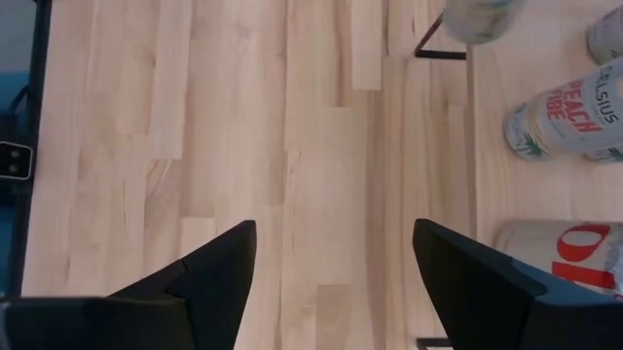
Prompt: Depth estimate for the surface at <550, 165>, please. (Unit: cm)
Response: The depth is 29.4 centimeters.

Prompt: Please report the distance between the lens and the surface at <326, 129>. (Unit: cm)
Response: Roughly 44.2 centimeters.

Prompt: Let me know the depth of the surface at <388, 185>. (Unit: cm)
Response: I'd say 43.7 centimeters.

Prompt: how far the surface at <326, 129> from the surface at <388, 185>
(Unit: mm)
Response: Best guess: 115 millimeters.

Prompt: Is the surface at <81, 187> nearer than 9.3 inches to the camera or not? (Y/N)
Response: N.

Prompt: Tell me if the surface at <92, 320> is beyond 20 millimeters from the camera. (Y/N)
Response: Y.

